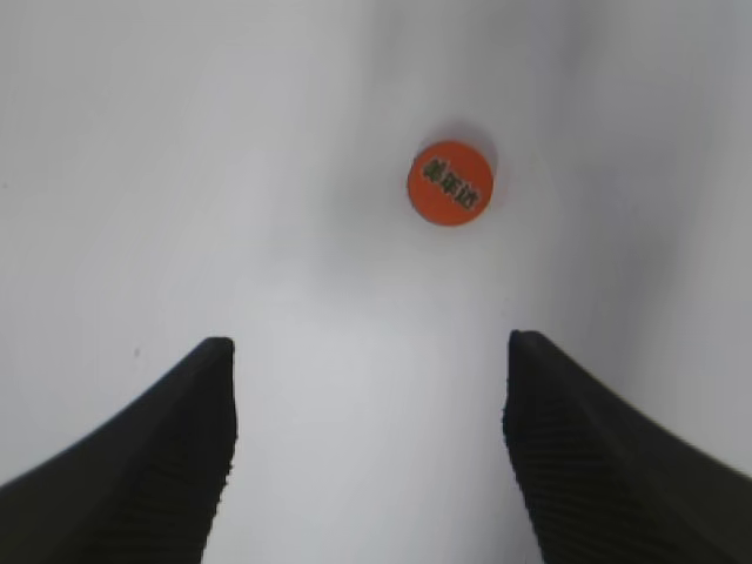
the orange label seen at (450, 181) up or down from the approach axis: up
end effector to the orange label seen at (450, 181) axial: 7.2 centimetres
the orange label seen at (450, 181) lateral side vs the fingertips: right
